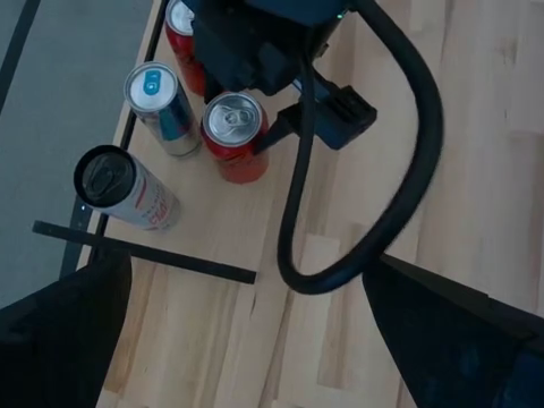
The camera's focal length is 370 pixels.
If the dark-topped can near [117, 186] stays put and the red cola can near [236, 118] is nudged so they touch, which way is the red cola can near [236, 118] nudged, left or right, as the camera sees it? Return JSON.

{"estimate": "left"}

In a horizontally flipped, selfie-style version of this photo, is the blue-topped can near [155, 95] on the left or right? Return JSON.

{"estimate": "right"}

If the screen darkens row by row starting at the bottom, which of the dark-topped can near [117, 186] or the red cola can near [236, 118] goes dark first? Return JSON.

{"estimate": "the dark-topped can"}

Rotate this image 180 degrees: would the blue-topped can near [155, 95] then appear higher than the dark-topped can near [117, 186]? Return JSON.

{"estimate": "no"}

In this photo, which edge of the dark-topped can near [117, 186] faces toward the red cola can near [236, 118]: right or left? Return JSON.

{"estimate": "right"}

